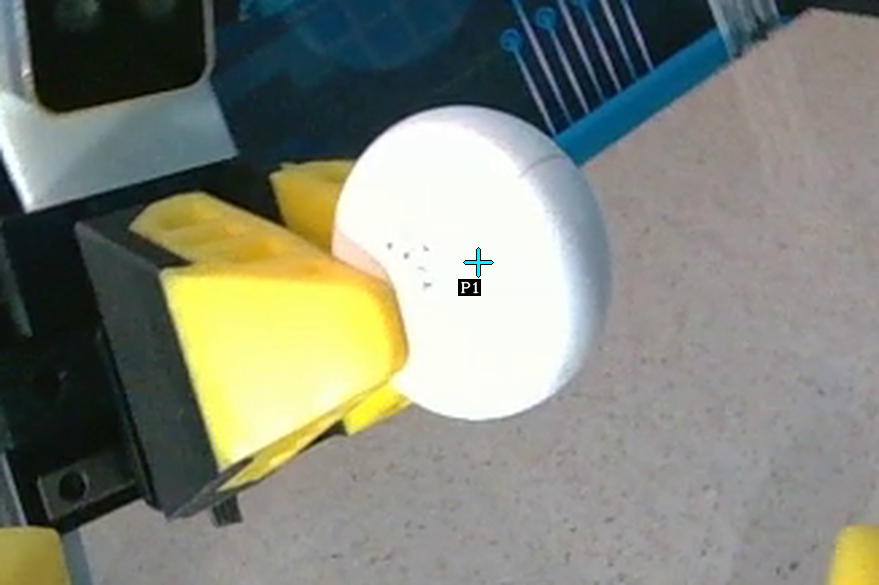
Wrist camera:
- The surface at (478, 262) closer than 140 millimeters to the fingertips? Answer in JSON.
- {"value": true}
